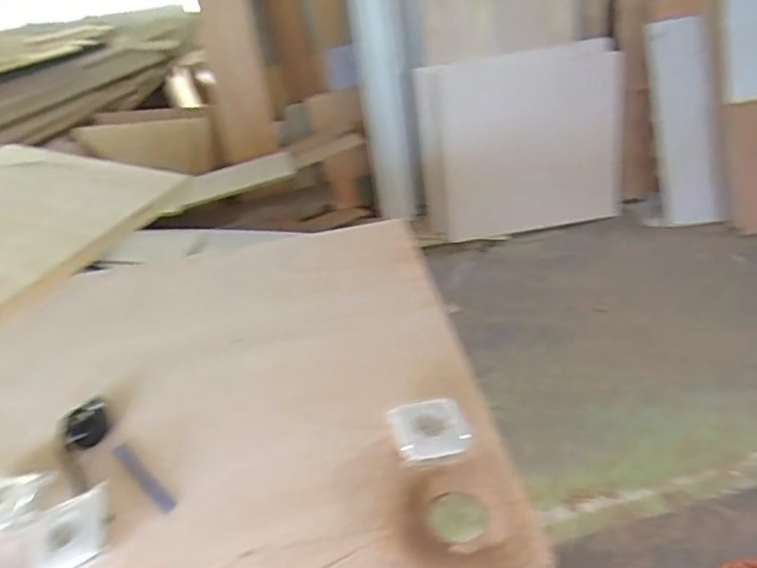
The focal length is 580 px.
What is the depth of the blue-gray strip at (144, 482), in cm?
74.5
